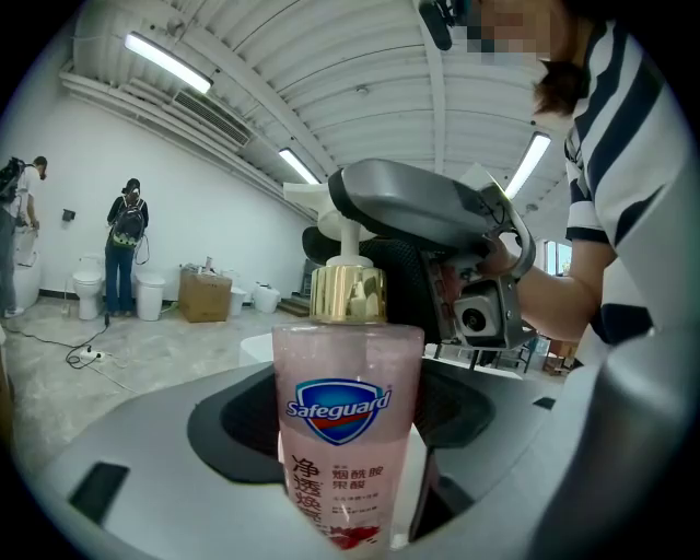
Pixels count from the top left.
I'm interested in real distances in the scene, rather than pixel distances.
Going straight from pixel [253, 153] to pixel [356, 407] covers 143 inches.
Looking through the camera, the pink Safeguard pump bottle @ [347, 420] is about 3 inches away.
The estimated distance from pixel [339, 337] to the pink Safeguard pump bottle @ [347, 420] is 2 inches.
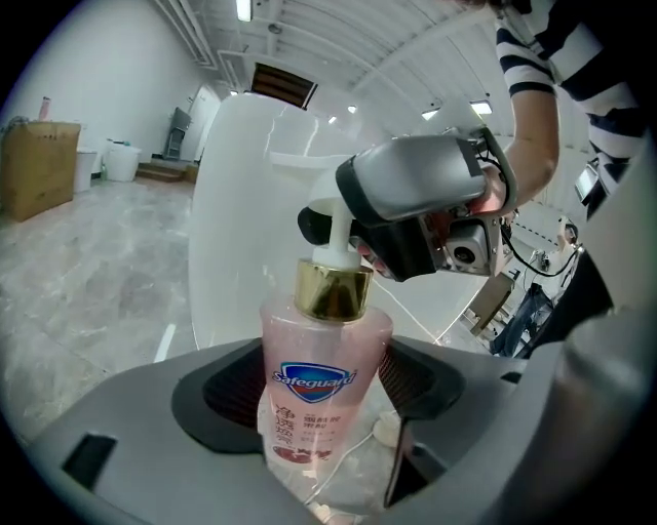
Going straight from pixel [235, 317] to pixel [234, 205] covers 8 inches.
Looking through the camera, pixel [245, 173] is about 6 inches away.
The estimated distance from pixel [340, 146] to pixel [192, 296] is 14 inches.
